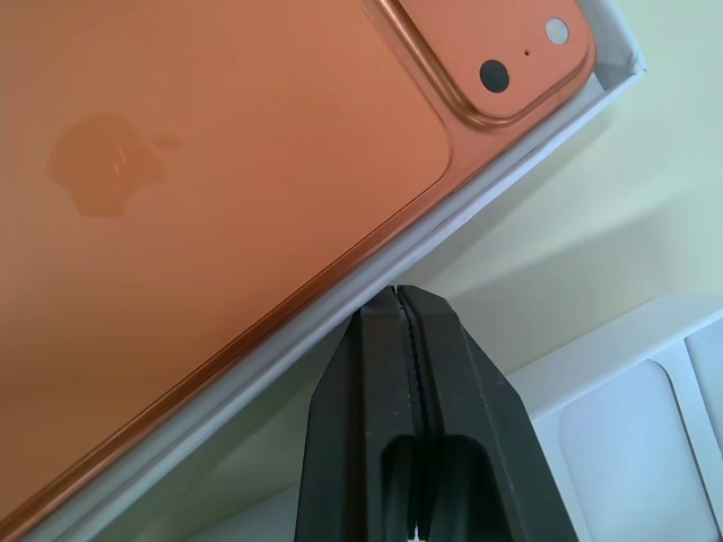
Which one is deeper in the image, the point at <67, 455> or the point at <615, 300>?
the point at <615, 300>
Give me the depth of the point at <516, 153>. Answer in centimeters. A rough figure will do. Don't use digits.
nine centimetres
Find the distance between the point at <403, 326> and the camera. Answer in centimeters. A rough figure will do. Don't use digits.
seven centimetres
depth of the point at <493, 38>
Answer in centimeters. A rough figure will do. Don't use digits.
nine centimetres
